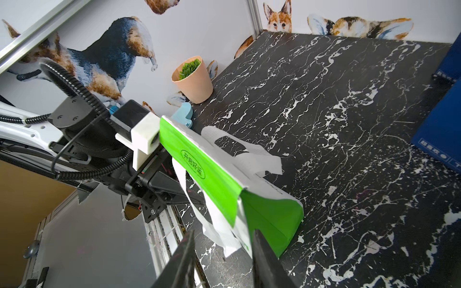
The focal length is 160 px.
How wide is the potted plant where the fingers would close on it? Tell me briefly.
0.118 meters or so.
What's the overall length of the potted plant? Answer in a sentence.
It's 0.168 meters long.
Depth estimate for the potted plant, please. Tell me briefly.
Depth: 0.553 meters.
